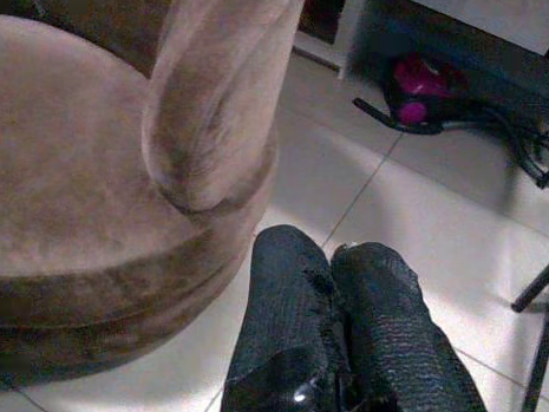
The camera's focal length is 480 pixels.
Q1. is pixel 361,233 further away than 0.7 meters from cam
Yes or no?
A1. yes

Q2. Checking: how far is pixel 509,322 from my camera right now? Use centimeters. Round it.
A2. It's roughly 111 centimeters from the lens.

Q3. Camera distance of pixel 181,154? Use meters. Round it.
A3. About 0.59 meters from the camera.

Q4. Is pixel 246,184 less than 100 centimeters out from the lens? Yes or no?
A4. yes

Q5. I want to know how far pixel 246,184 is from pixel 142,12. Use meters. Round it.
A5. It's about 0.35 meters.

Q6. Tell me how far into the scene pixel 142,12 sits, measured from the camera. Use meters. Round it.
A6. Depth: 0.82 meters.

